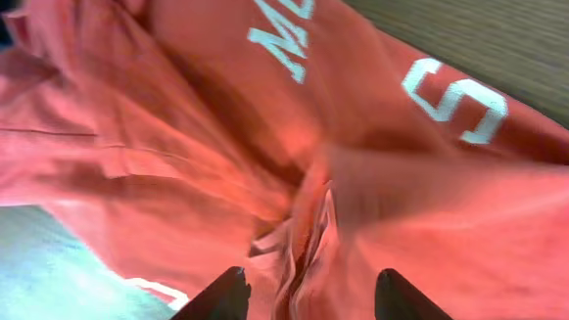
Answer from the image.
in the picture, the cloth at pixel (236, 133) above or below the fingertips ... above
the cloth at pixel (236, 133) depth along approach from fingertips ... 0.102 meters
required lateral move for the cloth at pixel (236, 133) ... left
